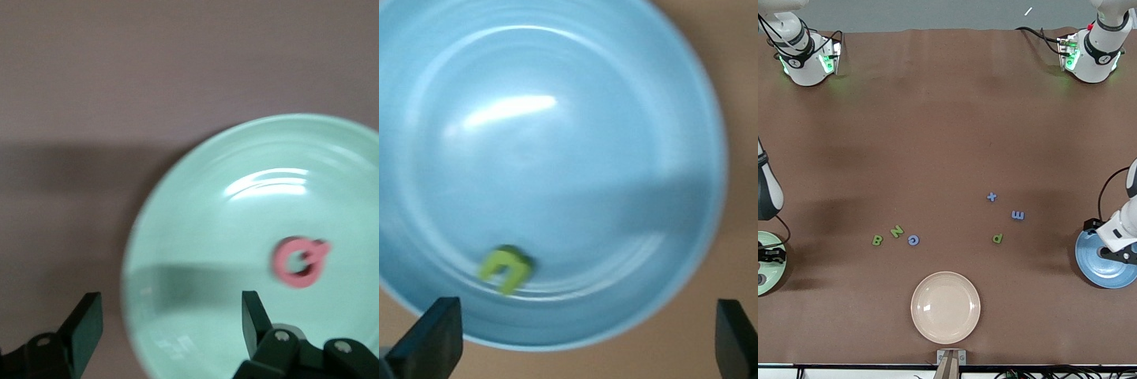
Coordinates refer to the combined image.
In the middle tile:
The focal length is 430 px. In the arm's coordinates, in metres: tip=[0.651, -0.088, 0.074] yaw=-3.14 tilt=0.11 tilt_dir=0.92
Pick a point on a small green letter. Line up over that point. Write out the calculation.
Small green letter: pixel (503, 264)
Spot straight below the gripper: (605, 250)
Gap right in the image ≈ -0.057 m
Gap up in the image ≈ -0.009 m
Image right, in the arm's axes = (cos(yaw), sin(yaw)) = (cos(-3.14), sin(-3.14)) = (-1.000, -0.002)
Image up, in the arm's axes = (-sin(yaw), cos(yaw)) = (0.002, -1.000)
Move = gap right * image right + gap up * image up = -0.057 * (-1.000, -0.002) + (-0.009) * (0.002, -1.000) = (0.057, 0.009) m
Goal = tip + move = (0.651, -0.088) + (0.057, 0.009) = (0.708, -0.079) m
Distance to move = sqrt(0.057^2 + 0.009^2) = 0.058 m
Lined up to begin with (within 0.02 m)? 0.058 >= 0.02, so no
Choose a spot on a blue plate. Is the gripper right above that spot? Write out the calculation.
Blue plate: pixel (523, 88)
Spot straight below the gripper: (605, 250)
Gap right in the image ≈ -0.041 m
Gap up in the image ≈ 0.088 m
Image right, in the arm's axes = (cos(yaw), sin(yaw)) = (cos(-3.14), sin(-3.14)) = (-1.000, -0.002)
Image up, in the arm's axes = (-sin(yaw), cos(yaw)) = (0.002, -1.000)
Move = gap right * image right + gap up * image up = -0.041 * (-1.000, -0.002) + 0.088 * (0.002, -1.000) = (0.041, -0.088) m
Goal = tip + move = (0.651, -0.088) + (0.041, -0.088) = (0.692, -0.176) m
Distance to move = sqrt(0.041^2 + (-0.088)^2) = 0.097 m
Lined up (within 0.02 m)? 0.097 >= 0.02, so no
